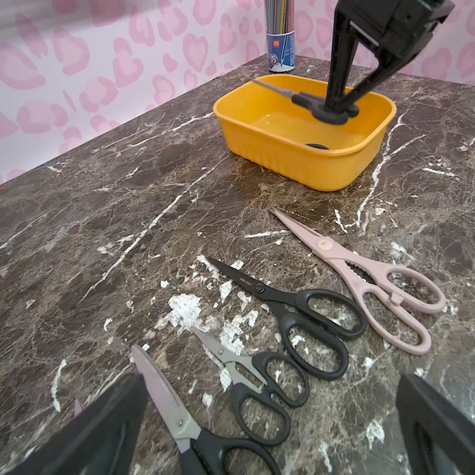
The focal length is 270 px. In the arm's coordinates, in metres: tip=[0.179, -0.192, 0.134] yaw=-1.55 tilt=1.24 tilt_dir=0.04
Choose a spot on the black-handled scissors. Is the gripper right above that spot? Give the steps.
Black-handled scissors: at (203, 449)
Spot straight below the gripper: (280, 446)
Offset right in the picture ≈ -0.053 m
Offset up in the picture ≈ -0.002 m
Picture right, in the arm's axes = (cos(yaw), sin(yaw)) = (cos(-1.55), sin(-1.55)) = (0.021, -1.000)
Picture up, in the arm's axes = (-sin(yaw), cos(yaw)) = (1.000, 0.021)
Move = offset right · picture right + offset up · picture up = -0.053 · (0.021, -1.000) + (-0.002) · (1.000, 0.021) = (-0.003, 0.053) m
New position = tip + move = (0.179, -0.192) + (-0.003, 0.053) = (0.176, -0.139) m
Distance to move = √((-0.003)² + 0.053²) = 0.053 m
Lined up (within 0.02 m)? 0.053 ≥ 0.02, so no
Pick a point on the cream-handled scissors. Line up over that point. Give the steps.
Cream-handled scissors: at (324, 246)
Spot straight below the gripper: (280, 446)
Offset right in the picture ≈ 0.051 m
Offset up in the picture ≈ 0.160 m
Picture right, in the arm's axes = (cos(yaw), sin(yaw)) = (cos(-1.55), sin(-1.55)) = (0.021, -1.000)
Picture up, in the arm's axes = (-sin(yaw), cos(yaw)) = (1.000, 0.021)
Move = offset right · picture right + offset up · picture up = 0.051 · (0.021, -1.000) + 0.160 · (1.000, 0.021) = (0.161, -0.048) m
New position = tip + move = (0.179, -0.192) + (0.161, -0.048) = (0.340, -0.240) m
Distance to move = √(0.161² + (-0.048)²) = 0.168 m
Lined up before the move (within 0.02 m)? 0.168 ≥ 0.02, so no
